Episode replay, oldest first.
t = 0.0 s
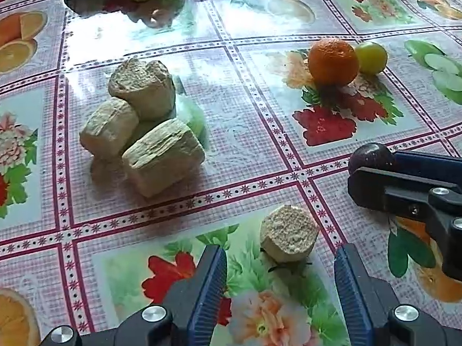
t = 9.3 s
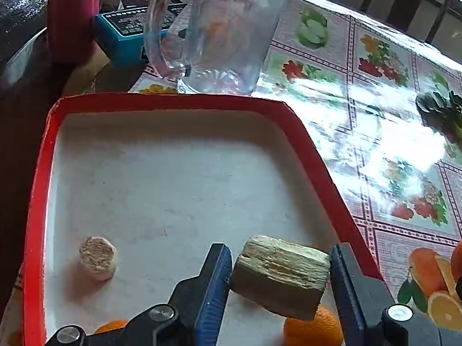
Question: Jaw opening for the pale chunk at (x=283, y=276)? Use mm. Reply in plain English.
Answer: For the pale chunk at (x=283, y=276), the width is 32 mm.

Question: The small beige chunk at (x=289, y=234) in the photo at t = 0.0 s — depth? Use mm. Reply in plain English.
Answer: Seen from the camera, the small beige chunk at (x=289, y=234) in the photo at t = 0.0 s lies at a depth of 132 mm.

